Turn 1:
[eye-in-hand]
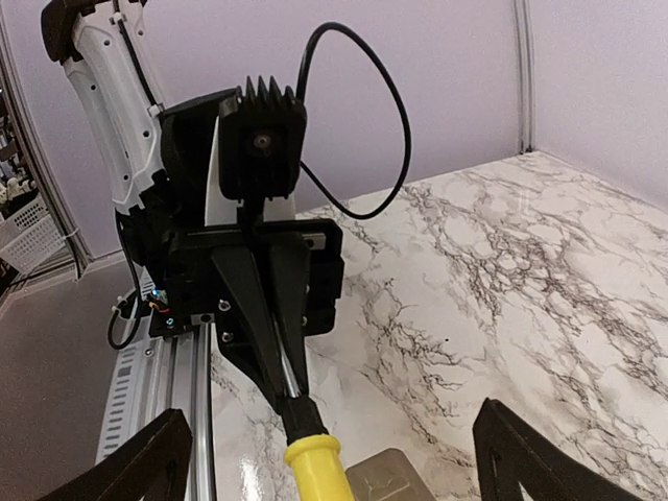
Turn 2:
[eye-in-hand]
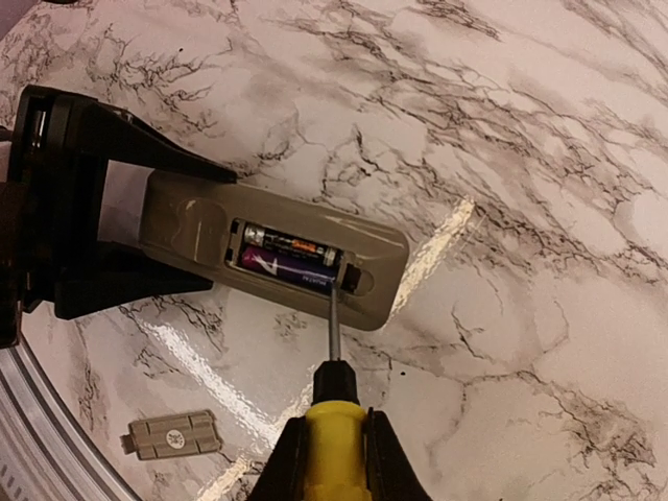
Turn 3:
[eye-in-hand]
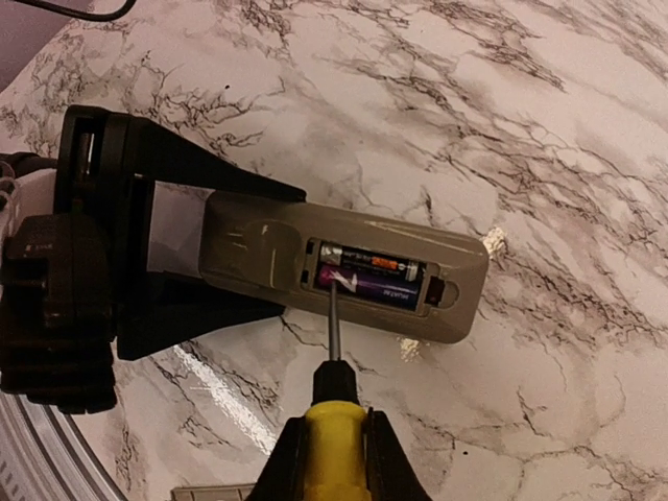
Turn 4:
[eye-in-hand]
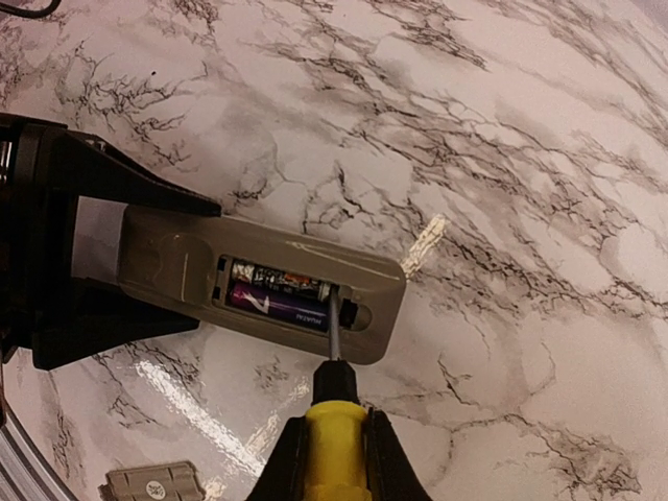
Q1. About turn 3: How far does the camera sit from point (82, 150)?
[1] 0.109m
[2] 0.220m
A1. 1

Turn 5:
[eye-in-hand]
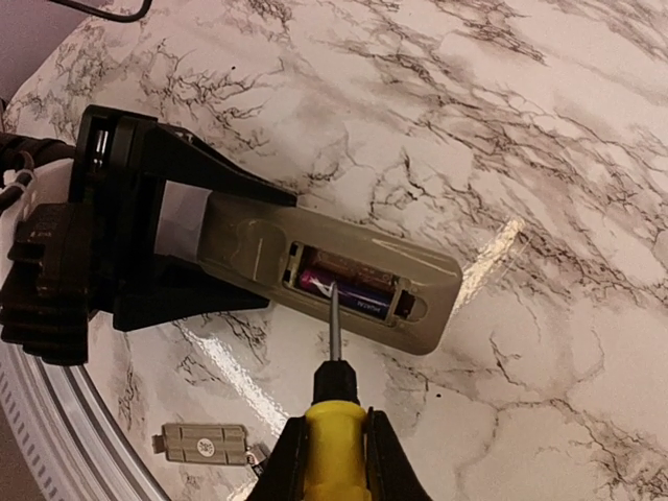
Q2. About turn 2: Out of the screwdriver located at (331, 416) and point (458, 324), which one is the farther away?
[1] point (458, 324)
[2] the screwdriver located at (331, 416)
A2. 1

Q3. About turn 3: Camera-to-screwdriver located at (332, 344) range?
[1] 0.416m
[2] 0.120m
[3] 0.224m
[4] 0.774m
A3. 2

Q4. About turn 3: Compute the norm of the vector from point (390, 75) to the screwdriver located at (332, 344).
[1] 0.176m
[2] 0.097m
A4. 1

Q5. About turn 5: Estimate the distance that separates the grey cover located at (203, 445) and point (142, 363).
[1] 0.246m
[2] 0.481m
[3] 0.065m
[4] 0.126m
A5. 3

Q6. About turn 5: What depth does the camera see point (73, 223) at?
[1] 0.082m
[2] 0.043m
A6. 1

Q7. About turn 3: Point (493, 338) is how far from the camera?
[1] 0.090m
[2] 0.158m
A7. 2

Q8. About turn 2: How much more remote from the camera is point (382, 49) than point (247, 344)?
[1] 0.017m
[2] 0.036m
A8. 2

